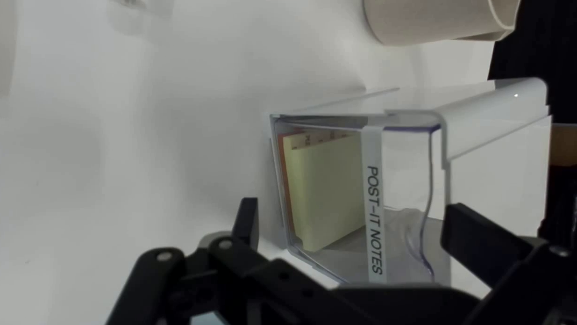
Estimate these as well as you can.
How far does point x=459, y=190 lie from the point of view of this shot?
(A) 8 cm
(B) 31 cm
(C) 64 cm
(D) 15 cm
(D) 15 cm
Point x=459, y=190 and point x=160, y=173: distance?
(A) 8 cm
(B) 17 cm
(B) 17 cm
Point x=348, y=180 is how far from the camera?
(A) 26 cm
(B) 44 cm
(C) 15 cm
(A) 26 cm
